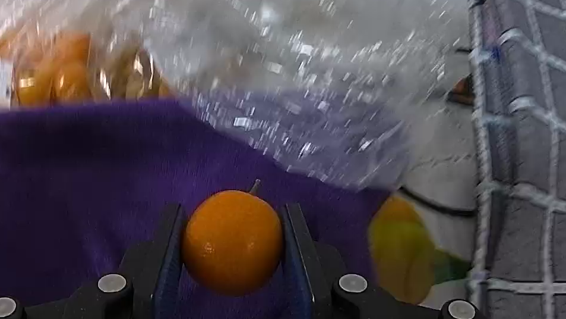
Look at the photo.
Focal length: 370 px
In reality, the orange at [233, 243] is 2.9 cm wide.
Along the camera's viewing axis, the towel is 19.8 cm out.
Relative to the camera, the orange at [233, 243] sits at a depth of 10.0 cm.
